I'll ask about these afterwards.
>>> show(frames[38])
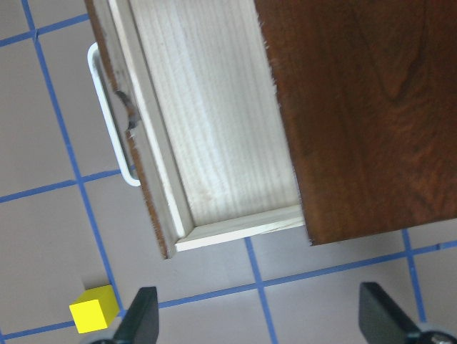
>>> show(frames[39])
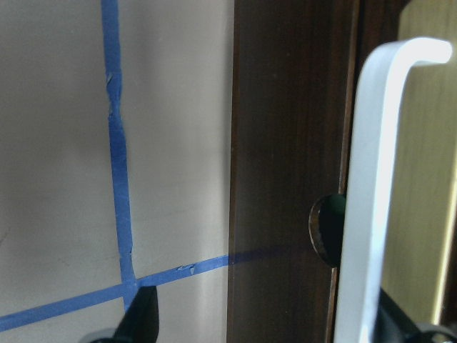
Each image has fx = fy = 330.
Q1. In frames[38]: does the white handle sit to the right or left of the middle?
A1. left

